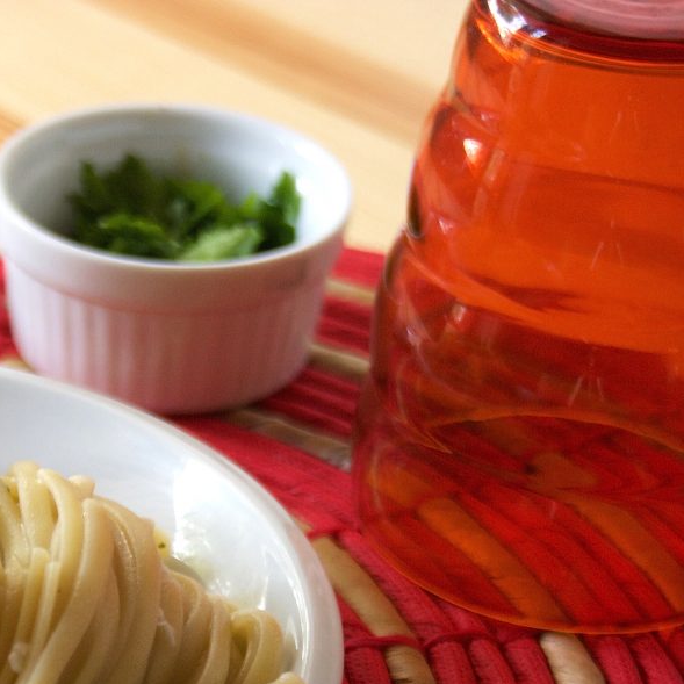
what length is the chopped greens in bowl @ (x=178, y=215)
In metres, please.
It measures roughly 0.058 m.

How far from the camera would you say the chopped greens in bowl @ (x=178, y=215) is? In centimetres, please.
It's roughly 50.4 cm from the lens.

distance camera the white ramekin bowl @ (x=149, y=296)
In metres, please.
Roughly 0.468 m.

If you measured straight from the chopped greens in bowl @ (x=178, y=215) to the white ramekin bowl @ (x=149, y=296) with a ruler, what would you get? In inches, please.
About 1.7 in apart.

